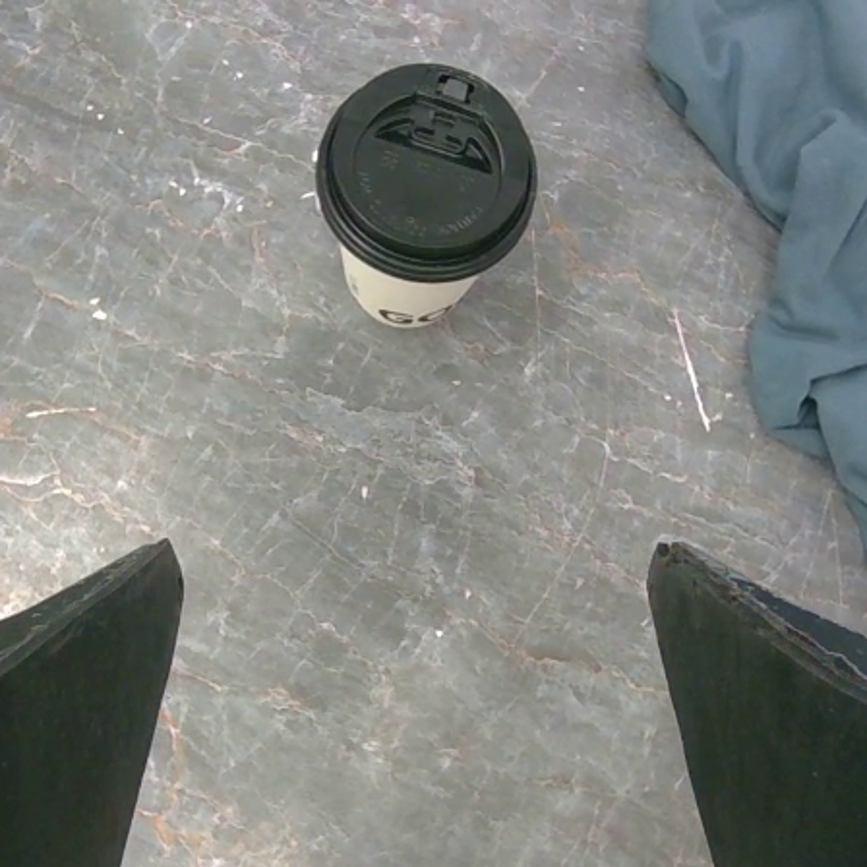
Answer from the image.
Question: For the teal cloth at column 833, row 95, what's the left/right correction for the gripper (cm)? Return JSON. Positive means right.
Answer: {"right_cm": 21.3}

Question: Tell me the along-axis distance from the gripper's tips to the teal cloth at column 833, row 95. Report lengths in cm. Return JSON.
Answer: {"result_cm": 33.6}

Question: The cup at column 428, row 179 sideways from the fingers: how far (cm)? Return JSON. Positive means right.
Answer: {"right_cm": 0.4}

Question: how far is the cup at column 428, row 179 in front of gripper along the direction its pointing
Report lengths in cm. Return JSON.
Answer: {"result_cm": 21.4}

